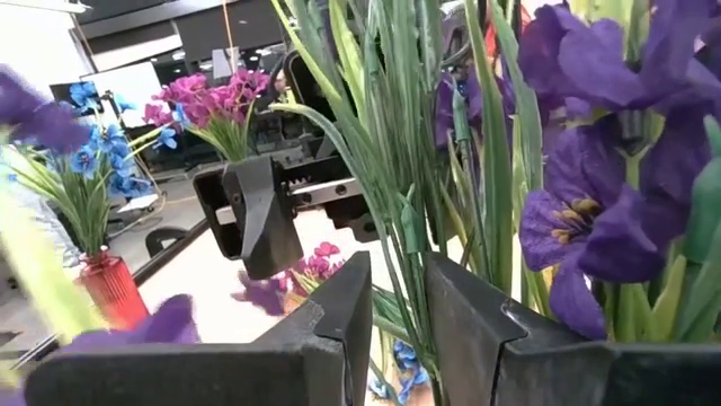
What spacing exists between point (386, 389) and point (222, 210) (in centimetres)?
24.3

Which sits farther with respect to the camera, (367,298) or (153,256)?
(153,256)

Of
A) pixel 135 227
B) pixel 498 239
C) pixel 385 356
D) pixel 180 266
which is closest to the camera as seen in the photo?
pixel 498 239

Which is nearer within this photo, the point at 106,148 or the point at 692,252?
the point at 692,252

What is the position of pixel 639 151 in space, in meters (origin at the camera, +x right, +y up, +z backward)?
(0.054, 0.011, -0.070)

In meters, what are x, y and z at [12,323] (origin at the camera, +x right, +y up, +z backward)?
(-2.295, -0.761, -2.362)

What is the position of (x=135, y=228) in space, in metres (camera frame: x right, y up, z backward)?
(-2.322, -0.221, -3.678)

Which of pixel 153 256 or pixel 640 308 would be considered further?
pixel 153 256

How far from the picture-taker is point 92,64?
478.6 cm

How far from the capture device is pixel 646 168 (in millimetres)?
70

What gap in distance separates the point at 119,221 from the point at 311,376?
452.0 centimetres

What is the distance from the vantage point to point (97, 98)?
51.3cm

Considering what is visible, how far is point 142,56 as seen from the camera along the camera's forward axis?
4.734m

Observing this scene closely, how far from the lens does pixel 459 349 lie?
2.94 inches

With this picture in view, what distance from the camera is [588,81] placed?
7.0 cm

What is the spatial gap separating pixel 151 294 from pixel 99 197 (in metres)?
0.241

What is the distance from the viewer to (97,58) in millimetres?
4760

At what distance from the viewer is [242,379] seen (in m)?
0.036

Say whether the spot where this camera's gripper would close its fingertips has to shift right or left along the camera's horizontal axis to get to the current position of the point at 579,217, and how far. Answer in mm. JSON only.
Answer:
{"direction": "right", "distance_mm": 36}

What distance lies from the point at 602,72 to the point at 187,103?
60.9cm

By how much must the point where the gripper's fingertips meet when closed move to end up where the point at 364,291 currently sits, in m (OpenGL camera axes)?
(-0.010, 0.000, 0.029)

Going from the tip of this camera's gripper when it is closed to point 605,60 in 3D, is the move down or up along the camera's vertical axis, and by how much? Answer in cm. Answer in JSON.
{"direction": "up", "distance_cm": 4.7}

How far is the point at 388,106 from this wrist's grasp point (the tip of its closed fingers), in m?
0.049

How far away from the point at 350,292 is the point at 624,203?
0.057 meters

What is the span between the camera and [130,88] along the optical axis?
4710mm

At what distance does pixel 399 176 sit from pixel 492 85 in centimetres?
3.7

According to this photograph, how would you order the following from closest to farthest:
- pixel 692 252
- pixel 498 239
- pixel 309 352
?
pixel 309 352, pixel 692 252, pixel 498 239
